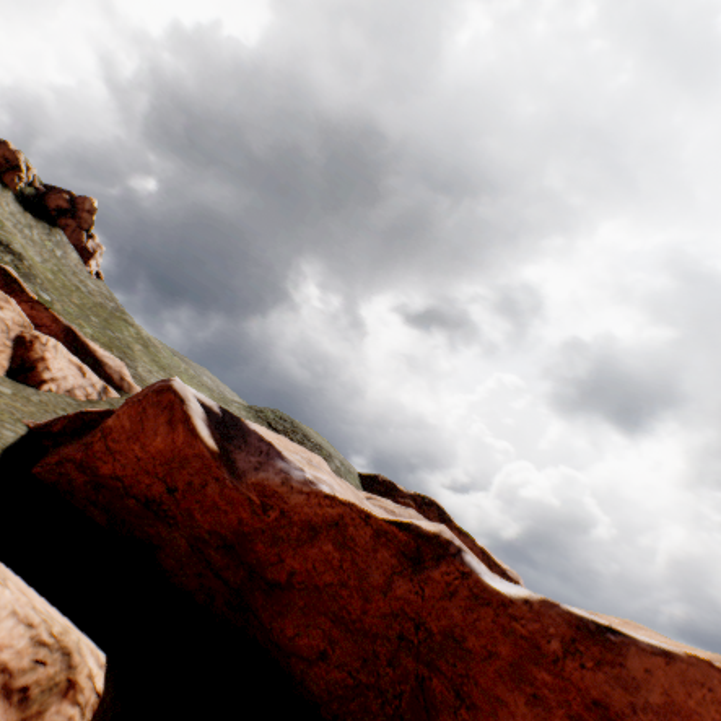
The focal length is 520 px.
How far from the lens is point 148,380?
4319 centimetres

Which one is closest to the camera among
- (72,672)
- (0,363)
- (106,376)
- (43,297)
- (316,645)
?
(72,672)

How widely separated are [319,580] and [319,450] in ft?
148

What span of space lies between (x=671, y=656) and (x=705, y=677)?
960mm

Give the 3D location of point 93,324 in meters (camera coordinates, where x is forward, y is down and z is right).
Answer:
(47.19, -3.39, -24.44)

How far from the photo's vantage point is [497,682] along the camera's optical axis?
46.1ft

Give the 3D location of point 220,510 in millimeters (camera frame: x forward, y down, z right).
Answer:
(16973, 4713, -4474)

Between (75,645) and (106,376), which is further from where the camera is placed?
(106,376)

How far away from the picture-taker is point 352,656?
16218mm

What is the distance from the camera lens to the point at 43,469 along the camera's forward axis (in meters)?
19.0

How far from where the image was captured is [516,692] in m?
13.8

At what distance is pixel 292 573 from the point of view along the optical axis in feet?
53.8

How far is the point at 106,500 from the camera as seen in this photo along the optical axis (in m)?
18.7

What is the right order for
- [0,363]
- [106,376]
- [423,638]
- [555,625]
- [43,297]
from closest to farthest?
[555,625]
[423,638]
[0,363]
[106,376]
[43,297]

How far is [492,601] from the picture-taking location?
565 inches

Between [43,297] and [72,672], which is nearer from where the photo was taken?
[72,672]

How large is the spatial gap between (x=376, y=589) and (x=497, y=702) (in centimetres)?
401

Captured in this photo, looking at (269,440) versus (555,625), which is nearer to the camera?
(555,625)

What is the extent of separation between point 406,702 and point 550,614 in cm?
517

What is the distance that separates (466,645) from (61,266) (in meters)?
60.4

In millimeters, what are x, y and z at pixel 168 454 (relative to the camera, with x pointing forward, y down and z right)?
(17822, 3133, -6503)

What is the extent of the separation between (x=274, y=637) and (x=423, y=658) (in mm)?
4672

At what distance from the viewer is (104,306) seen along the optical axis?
58338 mm
